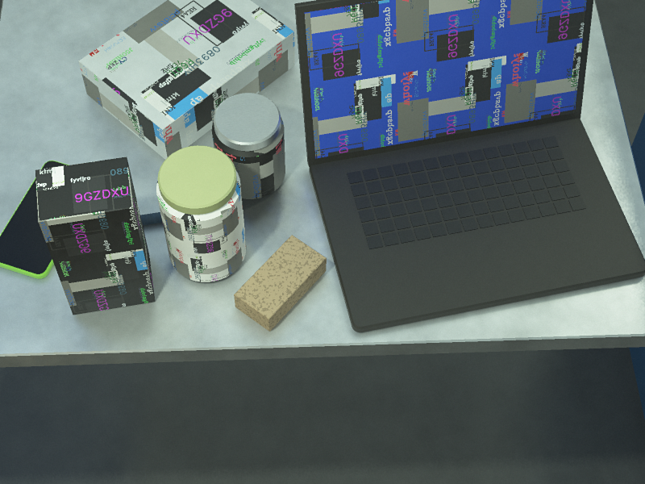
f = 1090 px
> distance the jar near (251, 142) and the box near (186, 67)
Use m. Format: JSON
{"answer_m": 0.18}
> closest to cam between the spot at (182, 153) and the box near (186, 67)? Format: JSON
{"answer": "spot at (182, 153)"}
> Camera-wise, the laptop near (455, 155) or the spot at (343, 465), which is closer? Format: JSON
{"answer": "laptop near (455, 155)"}
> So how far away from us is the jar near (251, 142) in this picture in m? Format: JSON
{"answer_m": 1.22}
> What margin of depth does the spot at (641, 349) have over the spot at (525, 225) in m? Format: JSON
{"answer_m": 0.55}
